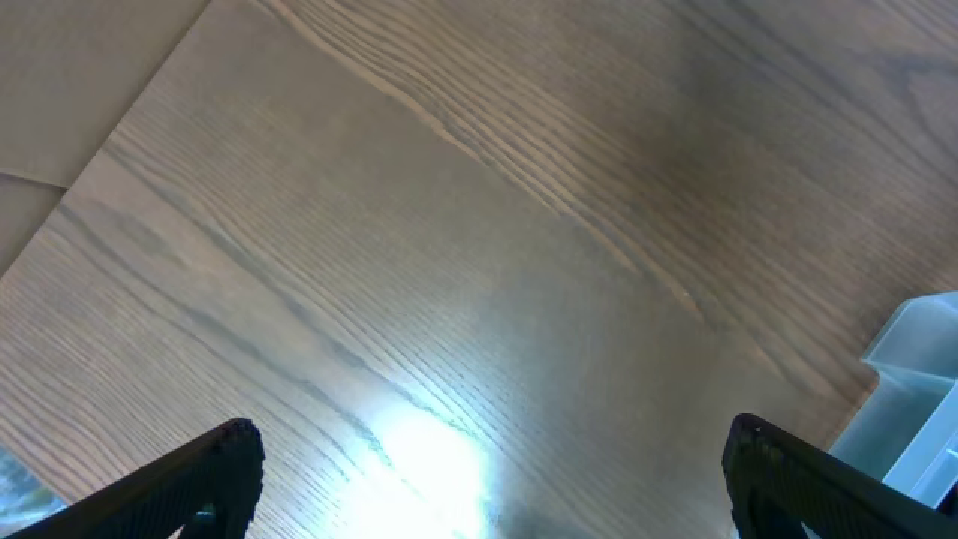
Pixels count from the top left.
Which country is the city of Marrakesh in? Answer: Marrakesh is in Morocco.
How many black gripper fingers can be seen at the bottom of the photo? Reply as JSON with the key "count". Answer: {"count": 2}
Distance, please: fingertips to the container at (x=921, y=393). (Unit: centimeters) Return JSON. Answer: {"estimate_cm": 37.7}
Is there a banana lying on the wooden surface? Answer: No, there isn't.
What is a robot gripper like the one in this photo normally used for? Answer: It is used for grasping and moving objects.
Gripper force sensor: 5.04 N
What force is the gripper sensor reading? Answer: 5.04 N
